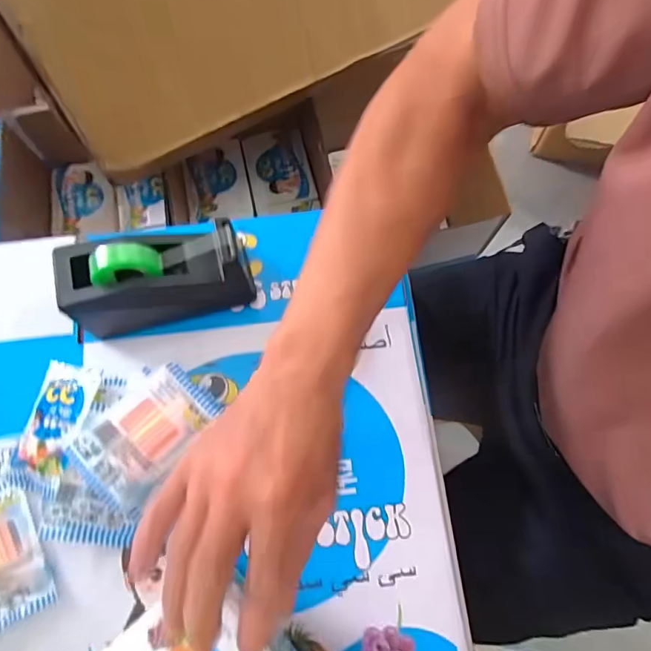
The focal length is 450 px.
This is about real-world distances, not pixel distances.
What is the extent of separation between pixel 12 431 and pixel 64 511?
9.9 cm

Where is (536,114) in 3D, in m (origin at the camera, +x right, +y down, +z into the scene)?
(0.117, -0.116, 0.262)

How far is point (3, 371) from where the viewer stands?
0.387 m

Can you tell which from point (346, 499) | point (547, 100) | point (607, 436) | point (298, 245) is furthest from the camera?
point (298, 245)

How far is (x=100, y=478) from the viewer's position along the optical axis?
318 millimetres

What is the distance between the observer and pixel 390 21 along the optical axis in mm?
628

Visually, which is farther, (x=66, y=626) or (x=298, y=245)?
(x=298, y=245)

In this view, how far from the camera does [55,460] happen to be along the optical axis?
1.088 feet

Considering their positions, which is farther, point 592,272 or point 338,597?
point 338,597

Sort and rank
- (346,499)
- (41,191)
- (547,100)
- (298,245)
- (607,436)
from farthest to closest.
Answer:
(41,191), (298,245), (346,499), (607,436), (547,100)

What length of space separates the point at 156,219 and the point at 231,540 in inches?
25.04

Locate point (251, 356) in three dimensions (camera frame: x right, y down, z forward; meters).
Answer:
(-0.067, 0.030, 0.397)

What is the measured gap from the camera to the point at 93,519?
0.321 metres

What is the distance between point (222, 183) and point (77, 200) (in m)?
0.249

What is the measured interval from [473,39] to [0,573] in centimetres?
48.6

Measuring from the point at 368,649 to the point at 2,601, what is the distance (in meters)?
0.281

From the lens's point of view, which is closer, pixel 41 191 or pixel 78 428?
pixel 78 428

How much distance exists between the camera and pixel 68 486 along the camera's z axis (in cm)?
32.8

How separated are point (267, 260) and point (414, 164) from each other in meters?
0.191

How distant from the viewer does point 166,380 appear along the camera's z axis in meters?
0.354

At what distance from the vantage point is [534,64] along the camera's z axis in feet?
0.792

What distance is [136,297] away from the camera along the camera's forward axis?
36.0cm

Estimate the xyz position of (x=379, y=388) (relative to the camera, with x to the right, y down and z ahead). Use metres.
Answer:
(0.060, 0.074, 0.499)
